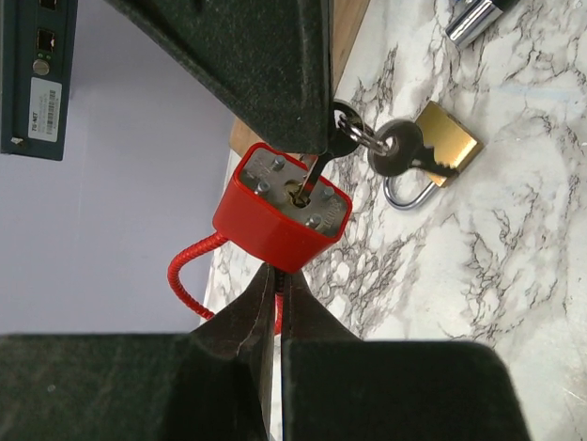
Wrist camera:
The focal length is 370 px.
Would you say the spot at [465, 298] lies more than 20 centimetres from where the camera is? yes
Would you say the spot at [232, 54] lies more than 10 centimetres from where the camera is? no
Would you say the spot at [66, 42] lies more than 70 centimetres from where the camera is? no
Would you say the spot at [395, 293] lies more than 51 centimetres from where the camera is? no
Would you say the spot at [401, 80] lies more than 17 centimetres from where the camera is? yes
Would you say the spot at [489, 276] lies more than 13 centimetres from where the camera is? yes
